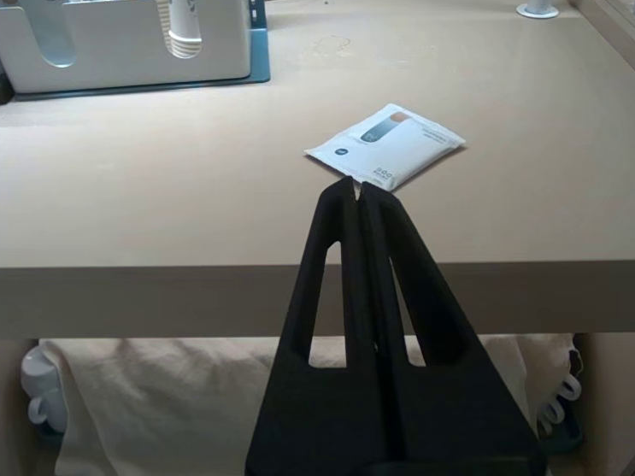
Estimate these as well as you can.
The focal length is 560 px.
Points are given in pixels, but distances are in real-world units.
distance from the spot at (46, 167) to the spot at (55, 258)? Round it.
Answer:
14 centimetres
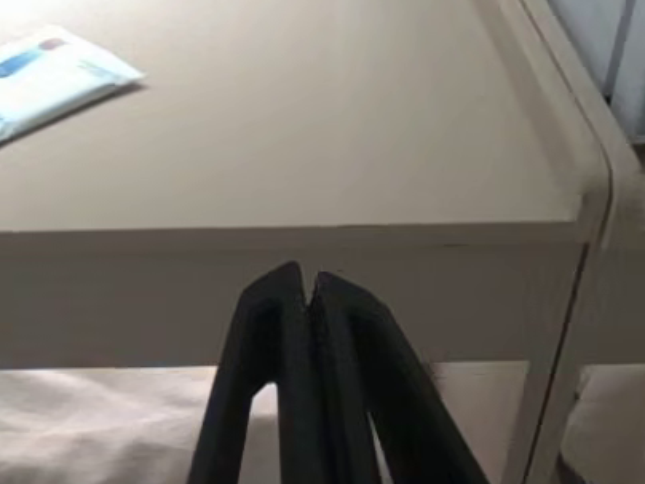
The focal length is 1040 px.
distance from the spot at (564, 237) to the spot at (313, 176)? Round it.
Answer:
13 centimetres
